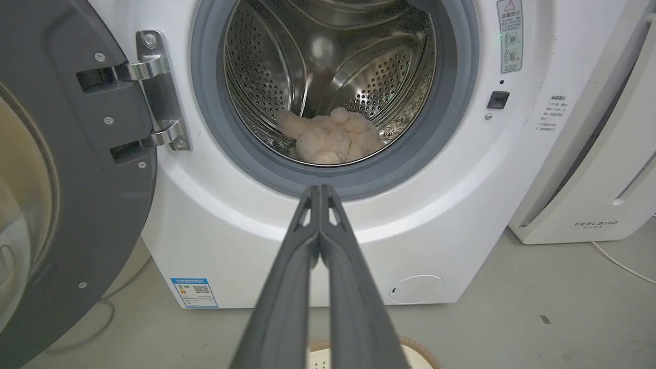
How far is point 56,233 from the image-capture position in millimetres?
237

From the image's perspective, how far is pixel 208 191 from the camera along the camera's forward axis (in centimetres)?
37.7

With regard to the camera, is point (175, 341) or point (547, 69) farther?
point (175, 341)

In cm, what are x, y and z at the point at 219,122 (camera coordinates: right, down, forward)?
(-13.8, -7.9, 31.7)

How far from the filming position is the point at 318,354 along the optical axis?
391 millimetres

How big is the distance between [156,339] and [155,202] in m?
0.350

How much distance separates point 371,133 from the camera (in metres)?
0.604

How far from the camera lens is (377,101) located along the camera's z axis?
69.4 cm

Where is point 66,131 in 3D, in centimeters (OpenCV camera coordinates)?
(-23.5, -4.8, 21.4)

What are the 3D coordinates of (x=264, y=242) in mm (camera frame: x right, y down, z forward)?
(-105, 96, 421)

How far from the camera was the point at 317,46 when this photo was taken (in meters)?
0.607

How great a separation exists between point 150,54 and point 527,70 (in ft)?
1.430

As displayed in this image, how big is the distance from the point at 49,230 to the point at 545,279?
0.983m

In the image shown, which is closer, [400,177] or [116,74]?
[116,74]

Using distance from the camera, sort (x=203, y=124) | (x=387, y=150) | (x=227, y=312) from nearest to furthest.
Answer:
1. (x=203, y=124)
2. (x=387, y=150)
3. (x=227, y=312)

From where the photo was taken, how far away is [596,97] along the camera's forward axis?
52.3 cm

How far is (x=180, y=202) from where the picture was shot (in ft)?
1.196

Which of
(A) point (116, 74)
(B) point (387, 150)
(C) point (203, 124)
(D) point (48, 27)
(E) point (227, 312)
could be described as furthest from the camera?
(E) point (227, 312)

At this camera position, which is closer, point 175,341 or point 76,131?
point 76,131

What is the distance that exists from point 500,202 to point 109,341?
79.0cm

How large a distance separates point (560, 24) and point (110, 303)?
93.3 cm

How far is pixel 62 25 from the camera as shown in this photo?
0.601 ft

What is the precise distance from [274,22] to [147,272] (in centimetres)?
68.7
